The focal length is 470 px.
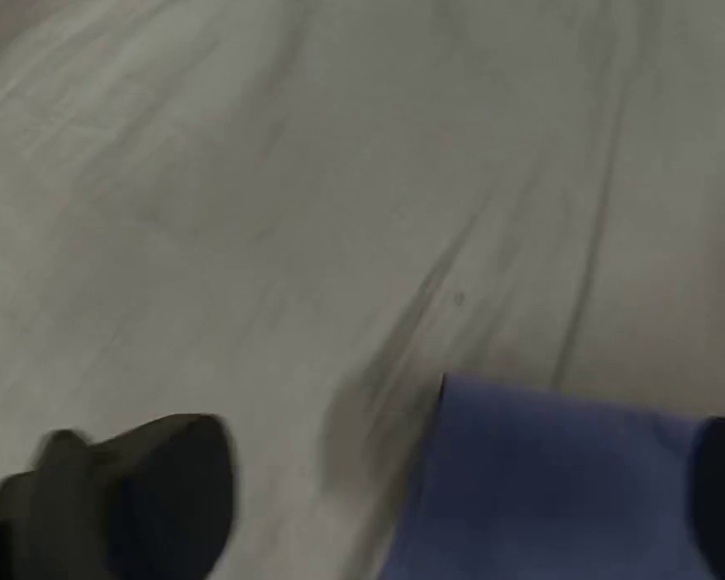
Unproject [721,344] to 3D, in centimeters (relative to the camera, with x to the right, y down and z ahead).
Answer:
(12.2, 2.5, 13.1)

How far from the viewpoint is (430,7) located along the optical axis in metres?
0.197

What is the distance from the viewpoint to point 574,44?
0.182 metres

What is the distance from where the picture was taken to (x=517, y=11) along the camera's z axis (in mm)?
192

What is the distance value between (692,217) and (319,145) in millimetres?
148

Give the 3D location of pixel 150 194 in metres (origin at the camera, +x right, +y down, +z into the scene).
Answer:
(-0.084, -0.033, 0.171)

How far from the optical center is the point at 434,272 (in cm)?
15.1

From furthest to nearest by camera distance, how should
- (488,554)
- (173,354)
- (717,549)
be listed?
1. (173,354)
2. (488,554)
3. (717,549)

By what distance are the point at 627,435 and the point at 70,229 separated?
21.2 cm

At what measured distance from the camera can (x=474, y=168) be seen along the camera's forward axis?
16.3cm

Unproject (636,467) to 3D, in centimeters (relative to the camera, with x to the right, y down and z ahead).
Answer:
(7.7, 5.7, 11.9)

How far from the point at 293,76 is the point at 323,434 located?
142 millimetres

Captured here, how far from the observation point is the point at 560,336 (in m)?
0.140

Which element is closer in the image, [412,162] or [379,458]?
[379,458]

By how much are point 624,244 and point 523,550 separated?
0.108 meters

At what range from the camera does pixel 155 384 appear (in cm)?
14.7

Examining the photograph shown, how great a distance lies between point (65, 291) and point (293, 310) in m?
0.092

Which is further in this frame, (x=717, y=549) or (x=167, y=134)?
(x=167, y=134)

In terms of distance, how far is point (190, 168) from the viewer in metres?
0.174

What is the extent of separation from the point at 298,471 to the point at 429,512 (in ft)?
0.128

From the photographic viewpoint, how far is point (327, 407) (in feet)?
0.459

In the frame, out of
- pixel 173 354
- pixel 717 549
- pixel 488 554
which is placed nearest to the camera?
pixel 717 549

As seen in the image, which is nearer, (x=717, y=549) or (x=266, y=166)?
(x=717, y=549)
